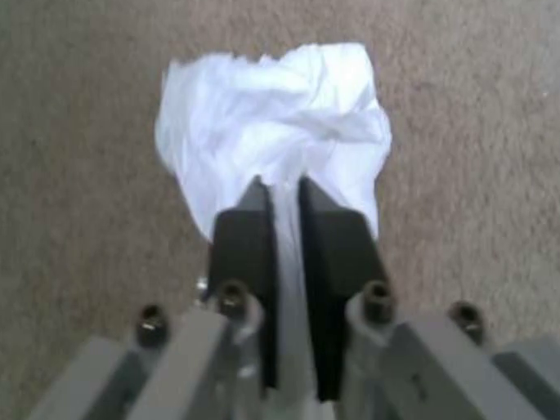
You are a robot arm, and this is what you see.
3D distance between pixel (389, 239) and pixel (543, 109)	8.9 cm
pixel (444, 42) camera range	18.0 cm
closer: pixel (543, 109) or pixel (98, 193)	pixel (98, 193)
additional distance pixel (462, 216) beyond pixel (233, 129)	3.1 cm
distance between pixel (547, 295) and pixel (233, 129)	13.7 cm
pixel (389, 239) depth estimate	15.9 cm
